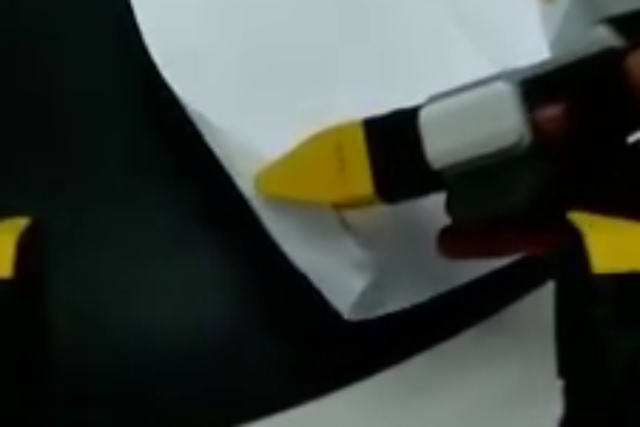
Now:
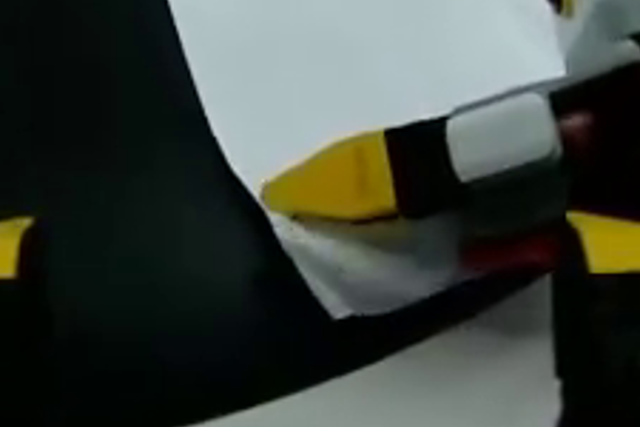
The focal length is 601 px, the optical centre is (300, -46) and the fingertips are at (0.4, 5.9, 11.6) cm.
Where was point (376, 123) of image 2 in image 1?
[355, 115]
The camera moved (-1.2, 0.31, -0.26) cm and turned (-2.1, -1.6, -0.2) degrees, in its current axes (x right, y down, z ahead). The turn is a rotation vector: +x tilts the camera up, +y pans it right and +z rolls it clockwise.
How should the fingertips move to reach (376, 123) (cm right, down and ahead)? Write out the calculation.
Same point in image 1: (355, 115)
Lens distortion: too large to triangulate
Depth ≈ 27.0 cm
Right of the camera ≈ 3.6 cm
Down from the camera ≈ 7.9 cm
From the fingertips = (right, down, depth) - fingertips = (3.6, 7.9, 27.0) - (0.4, 5.9, 11.6) = (3.2, 2.0, 15.4) cm
Between the fingers? no
